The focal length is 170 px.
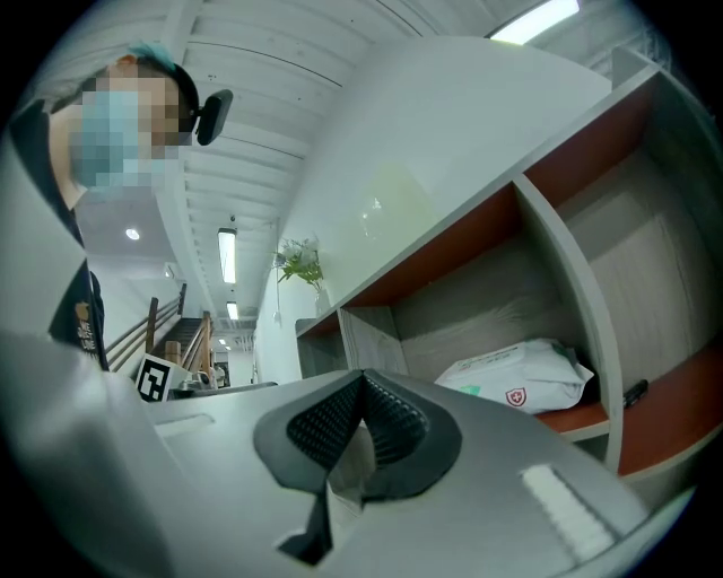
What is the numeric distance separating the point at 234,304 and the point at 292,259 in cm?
365.8

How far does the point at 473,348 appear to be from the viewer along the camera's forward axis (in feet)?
0.772

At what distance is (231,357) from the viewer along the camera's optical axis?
4.426m

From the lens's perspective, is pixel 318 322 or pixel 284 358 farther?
pixel 284 358

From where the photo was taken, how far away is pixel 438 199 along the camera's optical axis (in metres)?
0.298

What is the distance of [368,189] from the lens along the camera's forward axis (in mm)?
484

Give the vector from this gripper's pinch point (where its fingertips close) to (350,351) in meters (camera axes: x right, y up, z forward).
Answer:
(-0.017, -0.060, 0.178)

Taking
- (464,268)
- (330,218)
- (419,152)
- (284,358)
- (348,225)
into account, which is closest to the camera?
(464,268)

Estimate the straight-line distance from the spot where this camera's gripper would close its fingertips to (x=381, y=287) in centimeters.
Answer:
17.1

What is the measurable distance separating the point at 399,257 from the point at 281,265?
1.355ft

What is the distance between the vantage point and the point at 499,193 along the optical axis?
0.382 feet

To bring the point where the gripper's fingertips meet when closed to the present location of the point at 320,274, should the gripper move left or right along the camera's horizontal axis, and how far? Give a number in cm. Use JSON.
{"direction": "left", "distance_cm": 13.8}

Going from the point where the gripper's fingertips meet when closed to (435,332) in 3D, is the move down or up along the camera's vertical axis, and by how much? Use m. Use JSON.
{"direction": "down", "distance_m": 0.031}

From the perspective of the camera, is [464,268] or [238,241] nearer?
[464,268]

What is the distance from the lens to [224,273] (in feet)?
6.679

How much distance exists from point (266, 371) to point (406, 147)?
118.56 inches

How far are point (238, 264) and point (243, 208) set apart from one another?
4.099ft

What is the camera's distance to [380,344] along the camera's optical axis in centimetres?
32.6

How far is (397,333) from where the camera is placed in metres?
0.363

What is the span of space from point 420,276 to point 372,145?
527 mm

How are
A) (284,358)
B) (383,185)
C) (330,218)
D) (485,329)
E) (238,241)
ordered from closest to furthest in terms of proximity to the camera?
(485,329), (383,185), (330,218), (284,358), (238,241)

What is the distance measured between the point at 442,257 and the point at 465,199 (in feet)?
0.462

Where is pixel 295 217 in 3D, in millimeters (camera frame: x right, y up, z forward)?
(-538, 542, 1214)

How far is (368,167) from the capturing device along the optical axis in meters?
0.492

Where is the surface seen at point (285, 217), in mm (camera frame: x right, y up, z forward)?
(-799, 703, 1552)

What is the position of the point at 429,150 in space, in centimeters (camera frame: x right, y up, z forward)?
(14.7, 30.8, 31.0)

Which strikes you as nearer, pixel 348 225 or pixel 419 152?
pixel 419 152
